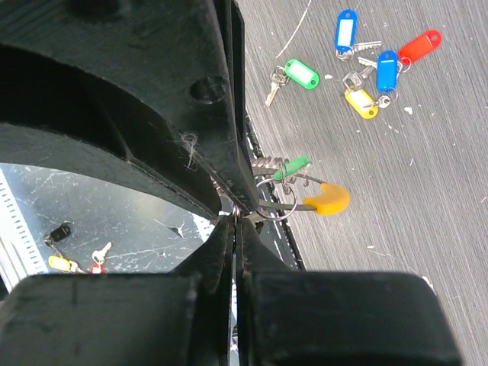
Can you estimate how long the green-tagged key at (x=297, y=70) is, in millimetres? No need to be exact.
49

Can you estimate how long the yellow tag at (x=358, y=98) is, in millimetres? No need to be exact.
42

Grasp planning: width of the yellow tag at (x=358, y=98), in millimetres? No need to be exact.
22

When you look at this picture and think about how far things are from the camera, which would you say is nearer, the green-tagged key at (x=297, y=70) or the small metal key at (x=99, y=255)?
green-tagged key

